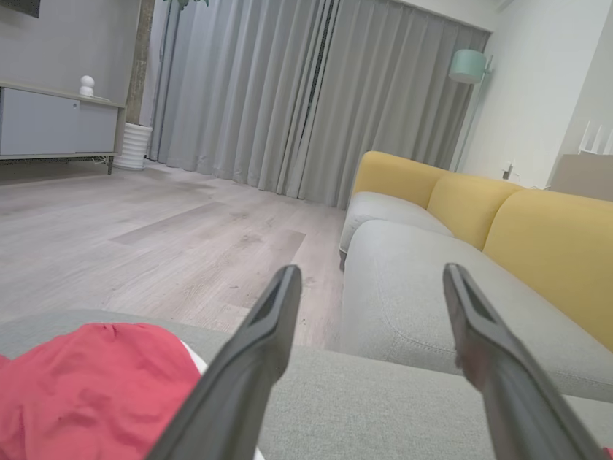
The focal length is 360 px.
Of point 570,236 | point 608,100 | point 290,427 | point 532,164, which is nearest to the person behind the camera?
point 290,427

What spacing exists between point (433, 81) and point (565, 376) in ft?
11.234

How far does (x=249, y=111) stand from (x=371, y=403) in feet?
11.825

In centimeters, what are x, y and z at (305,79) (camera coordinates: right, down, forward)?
(0.3, -144.2, 354.0)

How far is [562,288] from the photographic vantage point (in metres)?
0.945

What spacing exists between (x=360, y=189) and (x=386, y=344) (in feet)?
7.681

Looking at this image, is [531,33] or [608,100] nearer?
[608,100]

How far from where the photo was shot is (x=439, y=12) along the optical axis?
3181 millimetres

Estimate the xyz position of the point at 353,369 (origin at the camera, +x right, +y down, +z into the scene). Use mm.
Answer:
(54, 162, 403)

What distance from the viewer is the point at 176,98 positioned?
368.6 cm

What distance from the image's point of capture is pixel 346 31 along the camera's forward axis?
3.423 meters

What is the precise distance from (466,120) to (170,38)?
288.5 centimetres

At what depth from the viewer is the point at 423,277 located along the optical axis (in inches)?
32.26

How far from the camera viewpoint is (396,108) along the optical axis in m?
3.487

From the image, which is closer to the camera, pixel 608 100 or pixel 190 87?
pixel 608 100

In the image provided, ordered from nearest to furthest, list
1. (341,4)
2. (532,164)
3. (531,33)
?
(532,164) → (531,33) → (341,4)

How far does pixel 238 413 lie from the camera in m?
0.065

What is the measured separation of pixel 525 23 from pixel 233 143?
2740 mm

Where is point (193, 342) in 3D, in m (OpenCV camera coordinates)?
(-0.123, 0.125, 0.416)

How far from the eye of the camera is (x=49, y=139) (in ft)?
7.161

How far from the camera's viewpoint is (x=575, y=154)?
1628 mm

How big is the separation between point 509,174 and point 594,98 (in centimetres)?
65.4

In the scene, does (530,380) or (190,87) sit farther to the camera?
(190,87)
